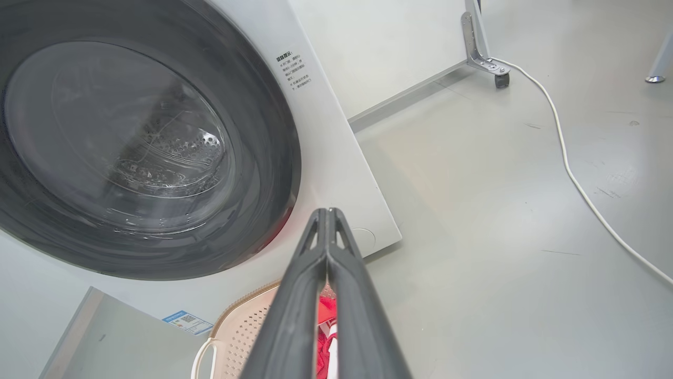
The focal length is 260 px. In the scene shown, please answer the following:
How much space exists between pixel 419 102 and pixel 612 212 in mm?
778

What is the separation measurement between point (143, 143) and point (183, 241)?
179 mm

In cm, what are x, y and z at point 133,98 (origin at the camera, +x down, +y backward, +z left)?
(-16.0, -36.4, 29.4)

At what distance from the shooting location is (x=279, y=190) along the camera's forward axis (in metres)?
0.433

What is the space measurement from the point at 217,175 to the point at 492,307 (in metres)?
0.537

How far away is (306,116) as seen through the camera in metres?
0.401

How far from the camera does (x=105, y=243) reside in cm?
44.3

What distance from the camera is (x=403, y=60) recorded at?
92.3 cm

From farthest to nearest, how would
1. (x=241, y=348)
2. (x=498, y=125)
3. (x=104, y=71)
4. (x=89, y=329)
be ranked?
(x=89, y=329) > (x=498, y=125) > (x=241, y=348) > (x=104, y=71)

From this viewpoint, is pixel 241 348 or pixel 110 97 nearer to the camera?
pixel 110 97

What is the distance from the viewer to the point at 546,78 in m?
0.790

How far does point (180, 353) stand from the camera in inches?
28.51

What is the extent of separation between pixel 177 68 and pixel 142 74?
0.061 metres

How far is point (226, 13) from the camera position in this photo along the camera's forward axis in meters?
0.305

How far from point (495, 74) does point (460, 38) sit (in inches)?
7.57

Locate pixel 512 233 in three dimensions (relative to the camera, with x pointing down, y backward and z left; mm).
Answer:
(50, -522, -361)

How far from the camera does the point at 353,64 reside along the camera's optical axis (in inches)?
35.45

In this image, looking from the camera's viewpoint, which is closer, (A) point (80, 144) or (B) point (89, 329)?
(A) point (80, 144)

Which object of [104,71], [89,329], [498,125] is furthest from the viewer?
[89,329]

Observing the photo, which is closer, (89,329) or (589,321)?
(589,321)

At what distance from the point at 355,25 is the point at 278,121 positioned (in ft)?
2.220

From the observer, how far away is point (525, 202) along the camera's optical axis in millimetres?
555

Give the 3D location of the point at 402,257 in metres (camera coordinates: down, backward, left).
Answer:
(0.115, -0.608, -0.155)
